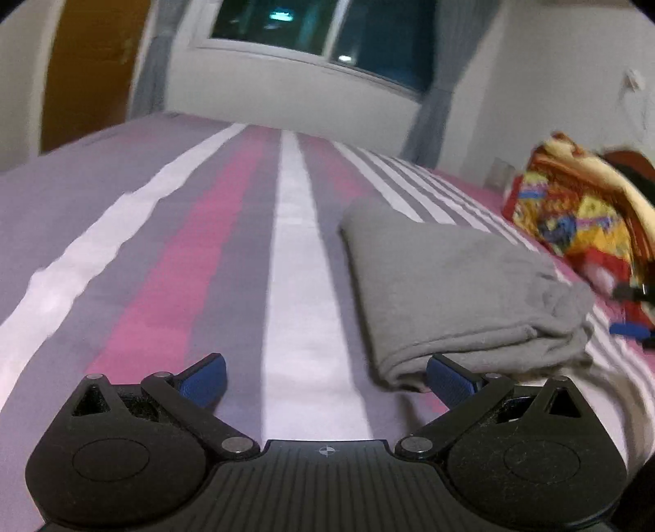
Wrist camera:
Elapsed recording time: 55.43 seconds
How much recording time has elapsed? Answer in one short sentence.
The elapsed recording time is 55.43 seconds.
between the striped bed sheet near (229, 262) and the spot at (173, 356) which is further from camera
striped bed sheet near (229, 262)
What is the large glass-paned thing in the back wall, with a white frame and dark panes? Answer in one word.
Window
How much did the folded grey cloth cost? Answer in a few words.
Can't tell from the photo.
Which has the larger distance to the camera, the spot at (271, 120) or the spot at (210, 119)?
spot at (271, 120)
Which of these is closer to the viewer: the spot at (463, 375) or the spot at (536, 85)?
spot at (463, 375)
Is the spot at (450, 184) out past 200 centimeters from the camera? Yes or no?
No.
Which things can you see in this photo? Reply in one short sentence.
I can see a bed with a striped sheet, a folded grey cloth, a colourful patterned fabric, a window, curtains, a brown door and a black gripper.
